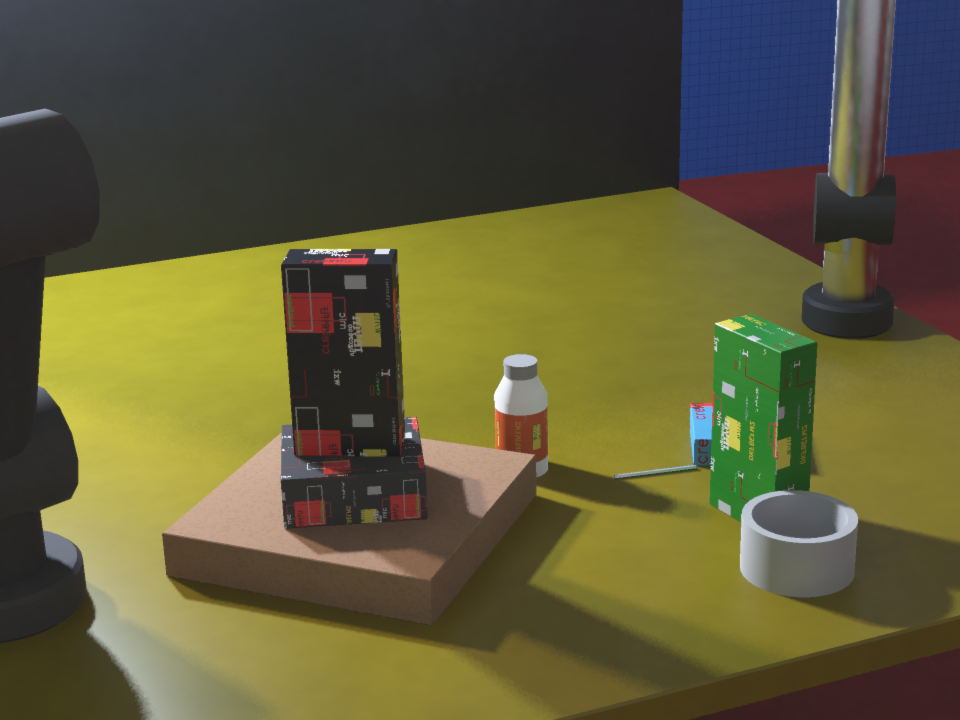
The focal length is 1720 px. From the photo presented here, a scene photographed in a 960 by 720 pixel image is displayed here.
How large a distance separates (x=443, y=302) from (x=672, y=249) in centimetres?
33.1

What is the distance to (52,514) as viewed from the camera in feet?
4.96

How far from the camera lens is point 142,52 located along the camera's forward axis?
80.89 inches

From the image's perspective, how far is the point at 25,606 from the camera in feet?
4.29

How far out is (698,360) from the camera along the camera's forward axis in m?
1.81

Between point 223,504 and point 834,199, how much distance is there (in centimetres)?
75.6

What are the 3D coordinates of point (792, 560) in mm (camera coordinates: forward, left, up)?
(1339, -243, -156)

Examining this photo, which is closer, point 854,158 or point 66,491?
point 66,491

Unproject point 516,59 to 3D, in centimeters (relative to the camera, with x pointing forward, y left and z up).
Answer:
(224.3, -4.8, 39.1)

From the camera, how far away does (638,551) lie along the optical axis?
4.677 ft

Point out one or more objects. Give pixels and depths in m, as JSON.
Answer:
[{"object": "bottle", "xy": [522, 411], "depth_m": 1.530}]

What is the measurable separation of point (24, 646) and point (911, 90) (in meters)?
3.80

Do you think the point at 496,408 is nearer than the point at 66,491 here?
No

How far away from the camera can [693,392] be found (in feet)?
5.67

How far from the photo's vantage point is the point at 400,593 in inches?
52.09

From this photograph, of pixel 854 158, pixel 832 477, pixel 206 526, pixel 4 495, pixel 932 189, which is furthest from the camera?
pixel 932 189

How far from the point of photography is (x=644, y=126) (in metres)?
2.35

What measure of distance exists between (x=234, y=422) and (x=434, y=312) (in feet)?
1.15
